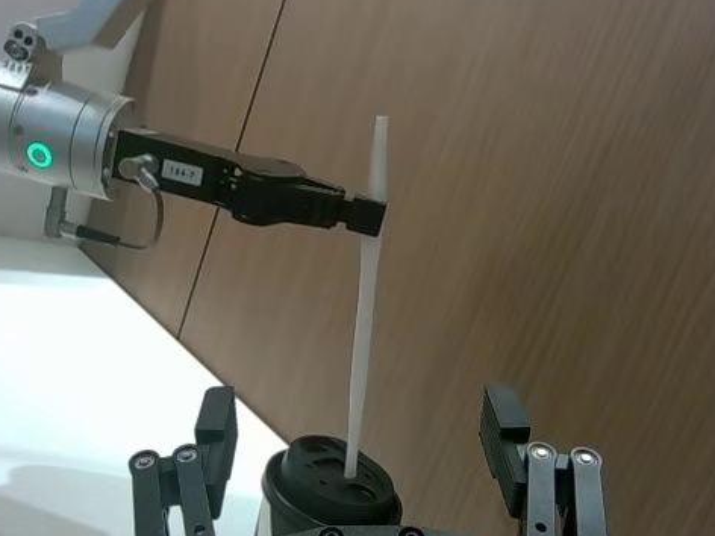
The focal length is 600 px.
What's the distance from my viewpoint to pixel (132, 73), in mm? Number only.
929
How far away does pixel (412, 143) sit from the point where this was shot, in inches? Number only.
21.3
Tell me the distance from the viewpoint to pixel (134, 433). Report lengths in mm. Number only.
523
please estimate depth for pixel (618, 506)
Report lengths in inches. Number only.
15.7
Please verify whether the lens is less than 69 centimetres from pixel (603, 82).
yes
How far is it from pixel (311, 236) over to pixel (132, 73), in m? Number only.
0.518
